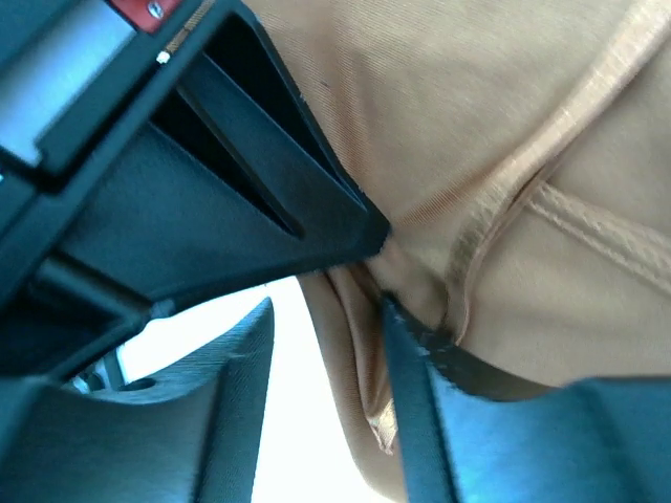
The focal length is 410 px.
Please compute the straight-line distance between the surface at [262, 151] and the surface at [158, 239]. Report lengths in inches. 1.3 in.
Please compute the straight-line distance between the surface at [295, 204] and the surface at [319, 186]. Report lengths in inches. 0.4 in.
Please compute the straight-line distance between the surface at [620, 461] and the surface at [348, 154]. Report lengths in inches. 4.5 in.
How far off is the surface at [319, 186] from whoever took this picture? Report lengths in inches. 4.5 in.
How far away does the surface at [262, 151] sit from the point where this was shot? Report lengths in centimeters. 9.6 cm.
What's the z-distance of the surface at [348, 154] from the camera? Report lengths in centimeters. 13.4 cm.
